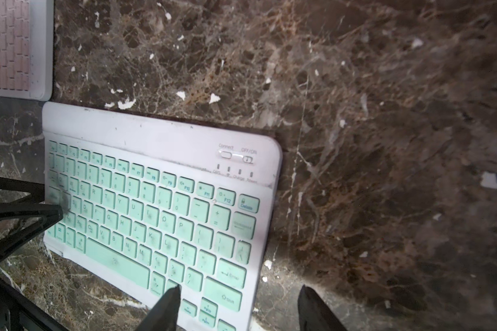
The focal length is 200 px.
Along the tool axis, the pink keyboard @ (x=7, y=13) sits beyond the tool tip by 8.3 inches.
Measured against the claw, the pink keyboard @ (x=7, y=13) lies left.
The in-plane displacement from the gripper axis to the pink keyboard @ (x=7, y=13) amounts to 10.1 inches left and 5.7 inches up.
